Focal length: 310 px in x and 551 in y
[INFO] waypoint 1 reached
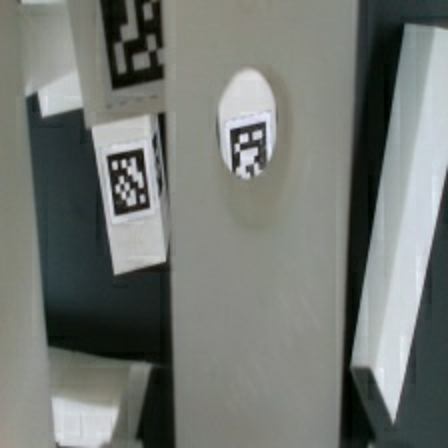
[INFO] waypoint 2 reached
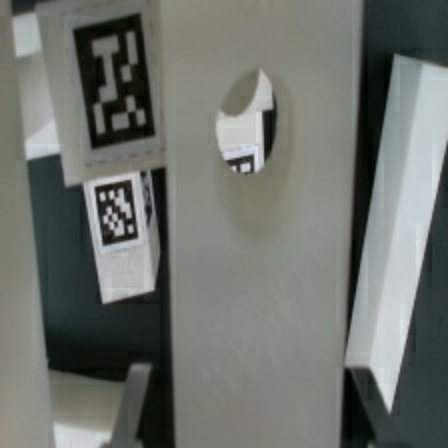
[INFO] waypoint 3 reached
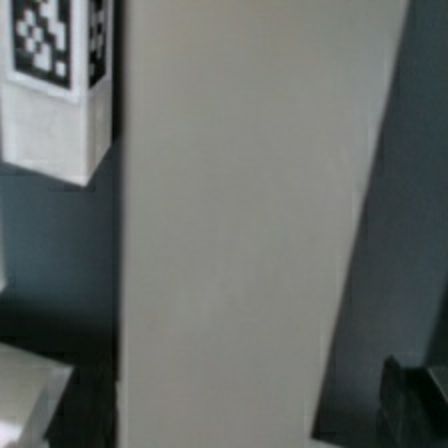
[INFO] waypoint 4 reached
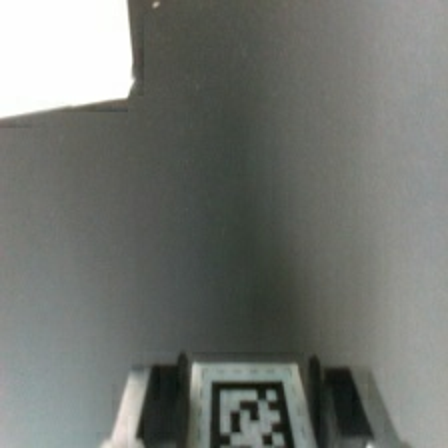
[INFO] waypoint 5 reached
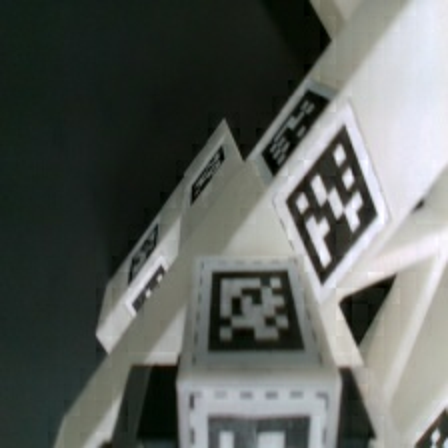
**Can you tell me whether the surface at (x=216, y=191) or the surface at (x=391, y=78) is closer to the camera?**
surface at (x=391, y=78)

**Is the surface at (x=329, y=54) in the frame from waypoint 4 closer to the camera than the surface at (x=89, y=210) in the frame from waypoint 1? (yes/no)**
yes

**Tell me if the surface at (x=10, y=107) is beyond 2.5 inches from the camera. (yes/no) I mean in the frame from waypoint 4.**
yes

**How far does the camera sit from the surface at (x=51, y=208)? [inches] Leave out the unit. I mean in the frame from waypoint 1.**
8.4

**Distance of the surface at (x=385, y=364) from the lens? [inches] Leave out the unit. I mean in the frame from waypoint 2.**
7.8

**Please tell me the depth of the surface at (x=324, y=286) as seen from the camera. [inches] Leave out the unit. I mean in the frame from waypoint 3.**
6.1

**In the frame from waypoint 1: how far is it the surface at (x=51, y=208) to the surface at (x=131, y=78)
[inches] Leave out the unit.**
5.7

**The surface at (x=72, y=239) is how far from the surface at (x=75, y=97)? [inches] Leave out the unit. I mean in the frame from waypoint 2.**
5.2

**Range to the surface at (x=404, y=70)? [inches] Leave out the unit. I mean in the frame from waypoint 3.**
5.2

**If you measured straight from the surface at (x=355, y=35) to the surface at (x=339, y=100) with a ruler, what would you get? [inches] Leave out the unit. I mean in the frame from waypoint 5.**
0.8

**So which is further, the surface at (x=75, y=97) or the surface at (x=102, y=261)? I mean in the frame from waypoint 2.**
surface at (x=102, y=261)

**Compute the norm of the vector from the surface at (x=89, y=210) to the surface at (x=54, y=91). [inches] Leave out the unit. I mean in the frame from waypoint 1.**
3.6

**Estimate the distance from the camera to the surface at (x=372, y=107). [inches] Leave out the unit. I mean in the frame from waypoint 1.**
7.8

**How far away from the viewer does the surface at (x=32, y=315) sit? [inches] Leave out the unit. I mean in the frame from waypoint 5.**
7.6

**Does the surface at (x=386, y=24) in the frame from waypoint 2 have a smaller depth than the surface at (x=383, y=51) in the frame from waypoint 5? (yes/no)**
no

